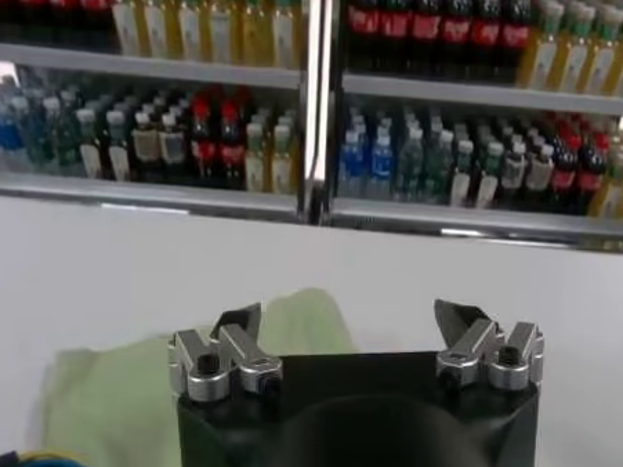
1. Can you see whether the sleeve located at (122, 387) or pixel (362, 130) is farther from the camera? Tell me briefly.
Pixel (362, 130), by depth.
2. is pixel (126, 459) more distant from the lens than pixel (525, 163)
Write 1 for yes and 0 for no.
0
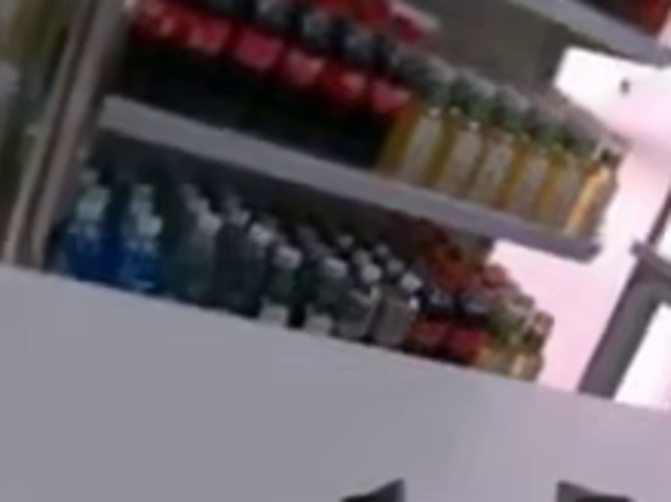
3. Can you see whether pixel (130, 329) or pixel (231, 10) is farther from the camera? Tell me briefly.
Pixel (231, 10), by depth.
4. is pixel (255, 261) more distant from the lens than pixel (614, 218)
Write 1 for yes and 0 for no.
0
